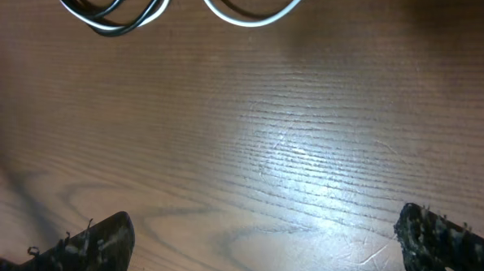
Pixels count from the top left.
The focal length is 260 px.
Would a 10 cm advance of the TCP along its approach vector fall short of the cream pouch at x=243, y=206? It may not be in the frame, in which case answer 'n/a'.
n/a
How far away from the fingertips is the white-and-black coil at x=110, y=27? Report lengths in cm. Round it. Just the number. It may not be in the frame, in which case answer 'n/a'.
20
